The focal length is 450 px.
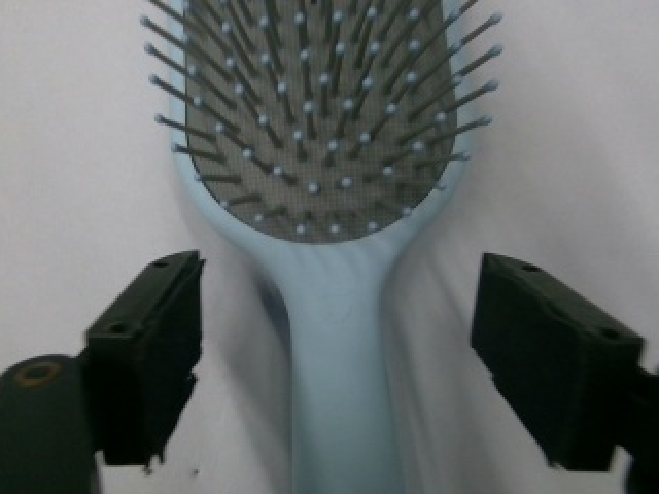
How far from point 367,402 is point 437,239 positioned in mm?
47

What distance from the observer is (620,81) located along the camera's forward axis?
12.6 cm

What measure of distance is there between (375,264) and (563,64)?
8.0cm

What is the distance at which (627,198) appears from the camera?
0.123m

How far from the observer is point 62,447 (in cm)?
4.6

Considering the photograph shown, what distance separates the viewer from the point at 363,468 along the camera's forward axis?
9.5cm

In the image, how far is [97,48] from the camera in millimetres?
124

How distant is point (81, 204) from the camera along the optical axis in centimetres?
11.9

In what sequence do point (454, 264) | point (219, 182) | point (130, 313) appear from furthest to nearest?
point (454, 264) → point (219, 182) → point (130, 313)

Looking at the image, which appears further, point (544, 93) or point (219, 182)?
point (544, 93)

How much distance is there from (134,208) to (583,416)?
10.9cm

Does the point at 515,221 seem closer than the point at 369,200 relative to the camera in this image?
No

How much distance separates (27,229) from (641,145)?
0.168 meters

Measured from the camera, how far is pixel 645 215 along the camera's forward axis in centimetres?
12.3

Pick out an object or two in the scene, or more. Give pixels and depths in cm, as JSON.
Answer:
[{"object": "light-blue hairbrush", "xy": [322, 186], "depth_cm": 9.8}]

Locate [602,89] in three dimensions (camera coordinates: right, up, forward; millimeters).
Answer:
(73, 42, 126)

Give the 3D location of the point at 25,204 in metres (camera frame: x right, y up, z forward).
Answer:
(-0.085, 0.012, 0.118)

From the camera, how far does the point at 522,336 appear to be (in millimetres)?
79
